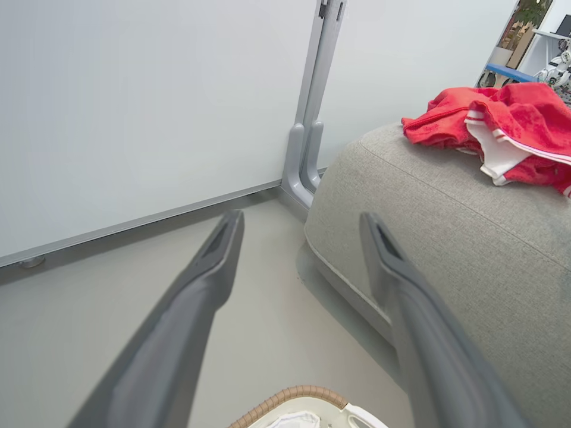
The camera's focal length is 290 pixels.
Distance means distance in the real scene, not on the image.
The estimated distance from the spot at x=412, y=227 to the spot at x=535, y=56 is 323.7 centimetres.
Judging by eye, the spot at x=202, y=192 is 61.9 centimetres from the camera.
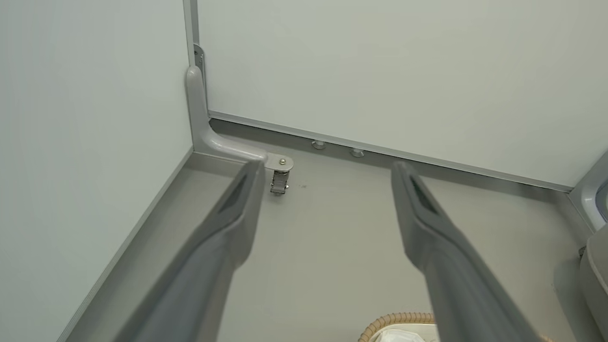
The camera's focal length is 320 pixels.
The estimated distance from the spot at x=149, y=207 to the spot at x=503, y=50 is 65.0 centimetres.
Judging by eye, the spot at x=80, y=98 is 31.1 centimetres from the camera.
